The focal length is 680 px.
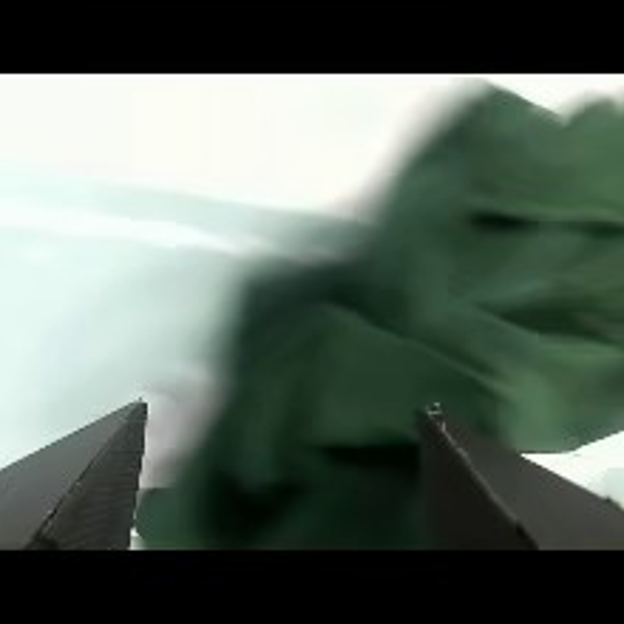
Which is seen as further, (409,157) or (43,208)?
(409,157)

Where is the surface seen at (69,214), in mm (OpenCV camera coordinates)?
(-88, -36, 246)

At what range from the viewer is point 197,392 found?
303 millimetres

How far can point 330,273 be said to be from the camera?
1.072 ft

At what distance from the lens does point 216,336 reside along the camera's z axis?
0.300 metres

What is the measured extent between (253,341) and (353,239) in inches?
2.71

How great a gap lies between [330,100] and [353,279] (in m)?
0.086

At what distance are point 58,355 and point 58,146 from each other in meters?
0.079

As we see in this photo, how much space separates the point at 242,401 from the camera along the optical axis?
0.316m

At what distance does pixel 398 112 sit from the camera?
0.318 m

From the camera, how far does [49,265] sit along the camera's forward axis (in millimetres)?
247

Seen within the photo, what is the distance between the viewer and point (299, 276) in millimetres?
316

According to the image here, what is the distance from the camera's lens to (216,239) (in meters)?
0.286

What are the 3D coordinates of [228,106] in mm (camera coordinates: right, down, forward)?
(-33, -81, 270)

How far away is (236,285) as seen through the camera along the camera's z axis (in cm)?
29.8

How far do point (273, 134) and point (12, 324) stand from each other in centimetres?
12.8

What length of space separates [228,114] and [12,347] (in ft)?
0.400

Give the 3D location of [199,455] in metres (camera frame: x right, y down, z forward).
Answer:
(-0.052, 0.066, 0.311)

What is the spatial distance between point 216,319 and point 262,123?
0.085 metres
